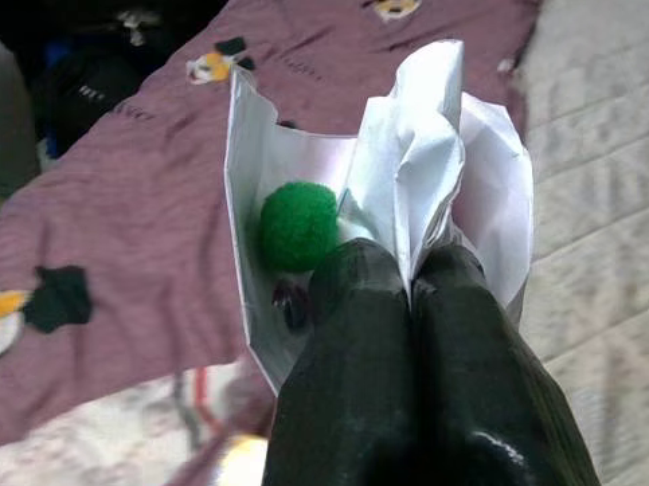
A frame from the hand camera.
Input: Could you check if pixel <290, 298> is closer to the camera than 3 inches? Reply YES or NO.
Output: NO
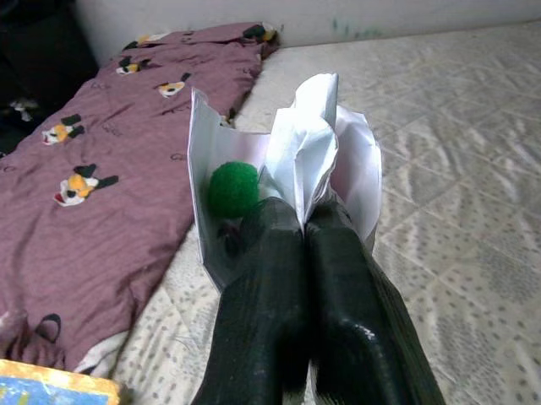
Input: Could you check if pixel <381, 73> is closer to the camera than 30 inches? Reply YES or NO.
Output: NO
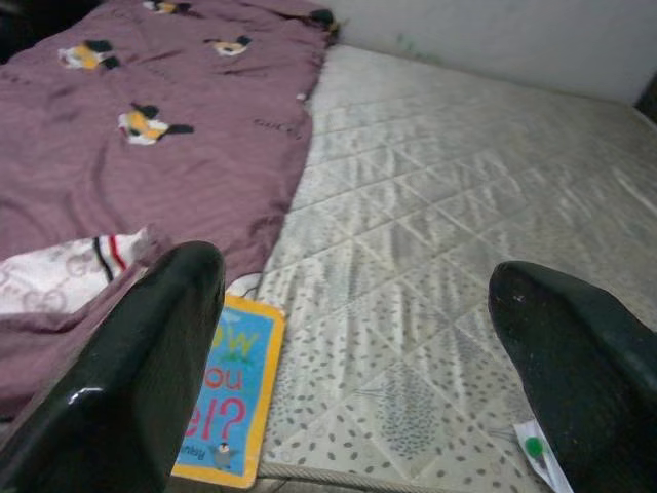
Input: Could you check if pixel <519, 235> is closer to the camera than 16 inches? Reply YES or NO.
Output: NO
